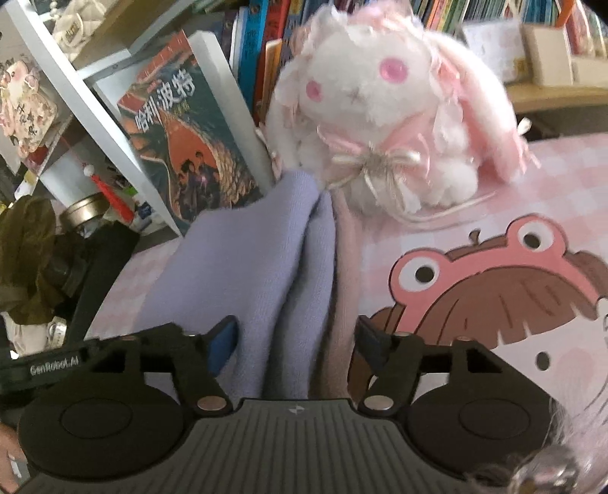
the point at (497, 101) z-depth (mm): 148
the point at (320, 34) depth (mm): 158
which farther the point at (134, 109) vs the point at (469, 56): point at (134, 109)
